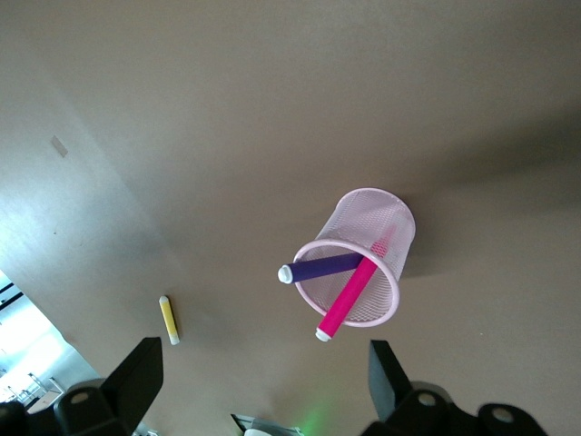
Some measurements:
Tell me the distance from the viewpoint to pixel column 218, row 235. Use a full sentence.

Seen from the camera, pixel column 218, row 235 lies at a depth of 47.6 cm.

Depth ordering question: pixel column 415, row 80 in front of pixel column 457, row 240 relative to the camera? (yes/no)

yes

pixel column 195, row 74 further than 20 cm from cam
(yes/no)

yes

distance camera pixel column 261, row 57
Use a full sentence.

From where the picture was taken, pixel column 261, row 57 is about 31.5 cm away.

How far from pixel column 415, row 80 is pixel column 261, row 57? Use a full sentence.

The actual distance between pixel column 261, row 57 and pixel column 415, row 80 is close to 13.6 cm.

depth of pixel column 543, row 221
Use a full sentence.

Seen from the camera, pixel column 543, row 221 lies at a depth of 27.9 cm.

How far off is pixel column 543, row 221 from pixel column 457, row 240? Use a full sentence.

Pixel column 543, row 221 lies at a distance from pixel column 457, row 240 of about 6.7 cm.

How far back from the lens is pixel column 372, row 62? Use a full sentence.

The camera sees pixel column 372, row 62 at a depth of 27.5 cm.

